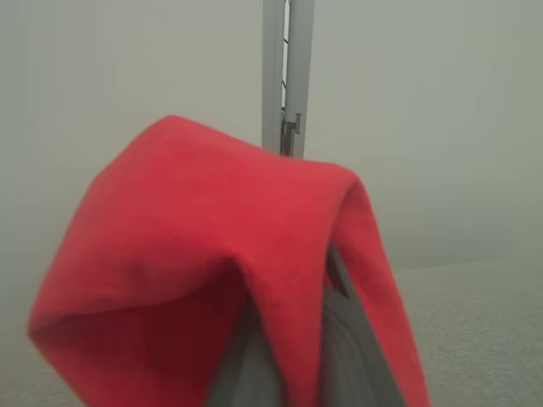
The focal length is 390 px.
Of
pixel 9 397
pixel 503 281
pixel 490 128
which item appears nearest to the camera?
pixel 9 397

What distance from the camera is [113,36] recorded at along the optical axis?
552 mm

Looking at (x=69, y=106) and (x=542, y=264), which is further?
(x=69, y=106)

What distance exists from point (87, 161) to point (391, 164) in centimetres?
50.6

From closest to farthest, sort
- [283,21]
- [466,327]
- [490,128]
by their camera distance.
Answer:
[466,327]
[283,21]
[490,128]

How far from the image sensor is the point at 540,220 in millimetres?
804

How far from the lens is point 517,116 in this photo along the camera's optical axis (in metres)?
0.691

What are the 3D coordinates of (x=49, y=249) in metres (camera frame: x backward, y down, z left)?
(-0.669, 0.076, 0.363)

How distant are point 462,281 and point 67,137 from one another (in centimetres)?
58.5

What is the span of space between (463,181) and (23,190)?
2.503 ft

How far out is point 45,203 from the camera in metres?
0.637

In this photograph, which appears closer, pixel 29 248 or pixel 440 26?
pixel 440 26

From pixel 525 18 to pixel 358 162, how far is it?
36.6 centimetres

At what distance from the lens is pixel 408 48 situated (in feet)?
2.023

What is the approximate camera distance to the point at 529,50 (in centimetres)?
63.9

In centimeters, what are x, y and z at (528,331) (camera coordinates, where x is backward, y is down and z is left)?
(-37.1, 13.1, -26.2)

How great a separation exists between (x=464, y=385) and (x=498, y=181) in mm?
564

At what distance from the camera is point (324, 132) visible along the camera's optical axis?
2.172 feet

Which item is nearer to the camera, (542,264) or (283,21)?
(542,264)

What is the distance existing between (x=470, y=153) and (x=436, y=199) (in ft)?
0.347

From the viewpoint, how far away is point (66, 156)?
0.612m

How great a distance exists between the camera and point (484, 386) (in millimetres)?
306

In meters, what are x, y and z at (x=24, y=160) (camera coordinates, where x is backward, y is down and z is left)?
(-0.606, -0.063, 0.365)
